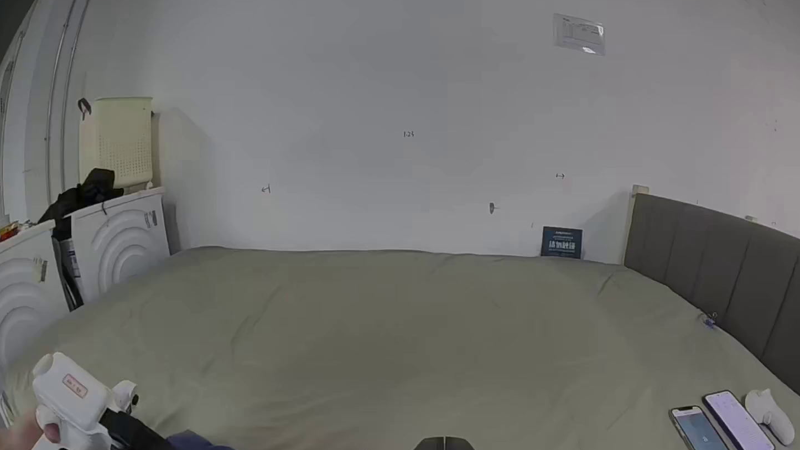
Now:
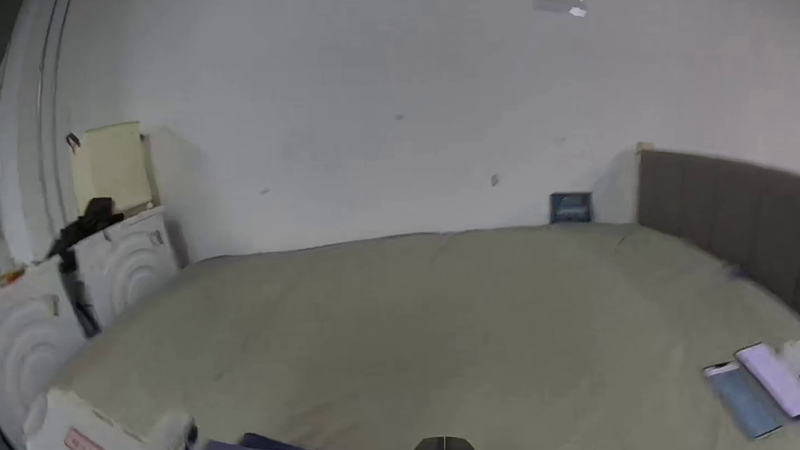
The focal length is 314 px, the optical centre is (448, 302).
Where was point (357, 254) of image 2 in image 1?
[350, 263]
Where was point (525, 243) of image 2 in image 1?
[514, 272]
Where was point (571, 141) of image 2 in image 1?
[570, 178]
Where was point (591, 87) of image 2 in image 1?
[596, 128]
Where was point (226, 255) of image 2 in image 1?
[219, 245]
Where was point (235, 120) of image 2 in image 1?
[247, 112]
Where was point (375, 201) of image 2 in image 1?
[373, 213]
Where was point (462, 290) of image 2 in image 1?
[450, 312]
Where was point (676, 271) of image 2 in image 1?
[655, 315]
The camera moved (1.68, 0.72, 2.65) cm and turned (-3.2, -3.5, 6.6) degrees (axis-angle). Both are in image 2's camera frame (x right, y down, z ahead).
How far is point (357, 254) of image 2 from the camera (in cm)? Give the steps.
Same point in image 1: (350, 263)
Lens distortion: small
Corrected for the turn = (350, 263) rotated by (3.2, 3.5, -6.6) degrees = (365, 256)
Disparity in x = 365 - 357 = 8 px, too small to triangulate
Depth ≈ 105.9 cm
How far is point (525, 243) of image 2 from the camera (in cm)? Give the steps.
Same point in image 1: (514, 272)
Lens distortion: small
Corrected for the turn = (514, 272) rotated by (3.2, 3.5, -6.6) degrees = (530, 245)
Disparity in x = 530 - 525 = 5 px, too small to triangulate
Depth ≈ 93.4 cm
